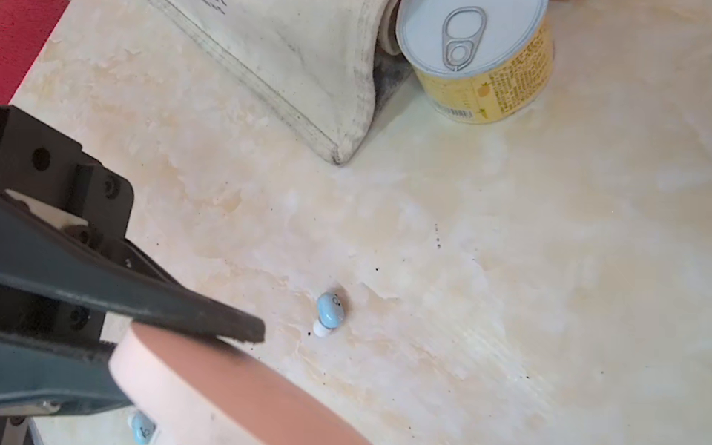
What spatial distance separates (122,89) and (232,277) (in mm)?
238

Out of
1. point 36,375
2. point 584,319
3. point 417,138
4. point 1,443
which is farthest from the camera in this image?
point 417,138

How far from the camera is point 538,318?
29.9cm

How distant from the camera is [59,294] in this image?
8.9 cm

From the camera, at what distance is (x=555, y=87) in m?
0.326

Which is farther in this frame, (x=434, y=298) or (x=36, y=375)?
(x=434, y=298)

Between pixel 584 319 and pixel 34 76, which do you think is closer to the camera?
pixel 584 319

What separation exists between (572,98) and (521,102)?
0.086ft

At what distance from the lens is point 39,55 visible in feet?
1.765

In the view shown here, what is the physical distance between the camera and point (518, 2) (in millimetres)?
279

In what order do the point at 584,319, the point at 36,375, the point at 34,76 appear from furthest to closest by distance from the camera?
the point at 34,76
the point at 584,319
the point at 36,375

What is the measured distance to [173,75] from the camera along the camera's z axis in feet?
1.446

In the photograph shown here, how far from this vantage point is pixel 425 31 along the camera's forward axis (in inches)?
11.38

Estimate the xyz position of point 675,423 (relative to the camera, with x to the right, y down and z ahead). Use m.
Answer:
(0.141, 0.087, 0.271)

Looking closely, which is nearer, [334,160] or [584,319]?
[584,319]

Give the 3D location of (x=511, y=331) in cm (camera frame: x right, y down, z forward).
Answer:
(8.0, 5.5, 30.1)

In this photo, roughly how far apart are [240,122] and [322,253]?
0.131 meters

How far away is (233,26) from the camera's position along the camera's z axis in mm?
372

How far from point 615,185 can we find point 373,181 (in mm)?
130

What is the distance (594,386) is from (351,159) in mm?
183

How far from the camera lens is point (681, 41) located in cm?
31.1

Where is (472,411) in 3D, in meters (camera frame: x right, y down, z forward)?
(0.060, 0.097, 0.298)

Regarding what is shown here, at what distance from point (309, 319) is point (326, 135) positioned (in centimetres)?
12.2
